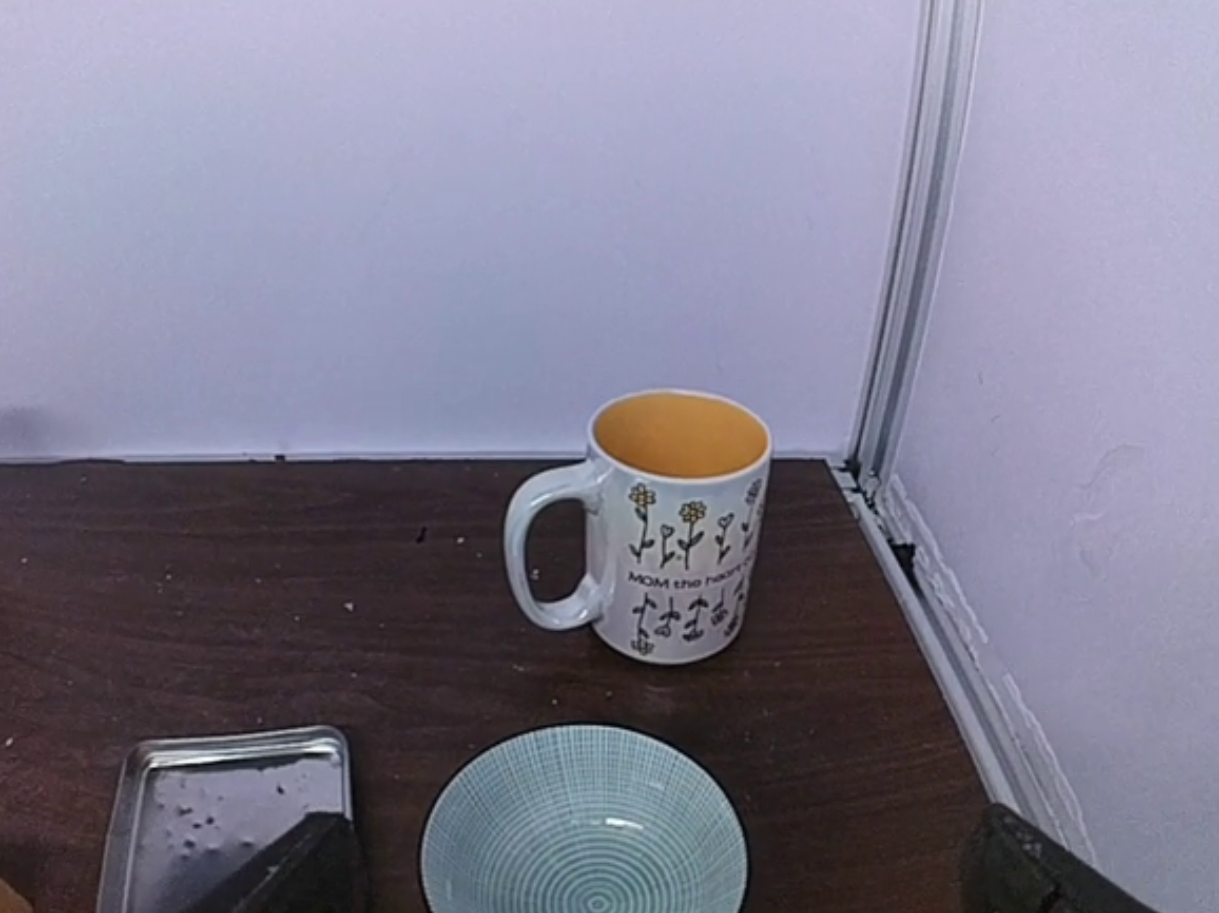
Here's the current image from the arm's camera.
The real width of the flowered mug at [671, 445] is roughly 0.113 meters.
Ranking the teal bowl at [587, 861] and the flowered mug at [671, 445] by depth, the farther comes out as the flowered mug.
